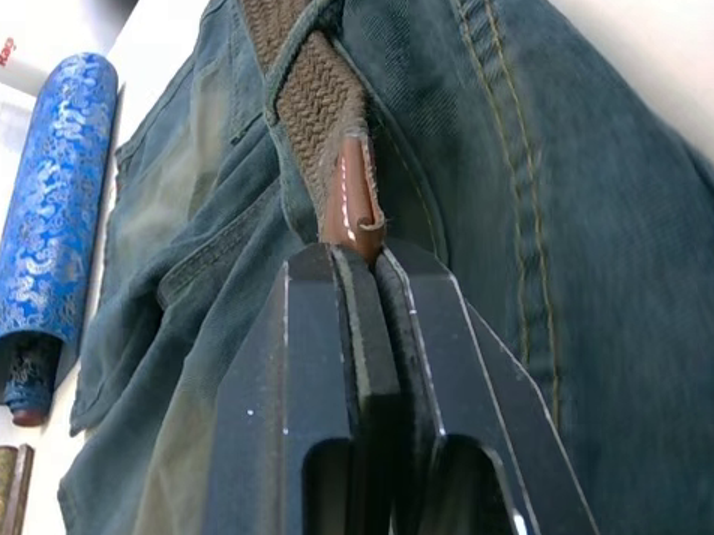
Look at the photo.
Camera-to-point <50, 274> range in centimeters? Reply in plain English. The depth of point <50, 274> is 48.6 cm.
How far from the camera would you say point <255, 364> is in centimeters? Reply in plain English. Point <255, 364> appears at a camera distance of 6.5 cm.
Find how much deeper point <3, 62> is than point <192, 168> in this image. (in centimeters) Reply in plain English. Compared with point <192, 168>, point <3, 62> is farther from the lens by 32.4 cm.
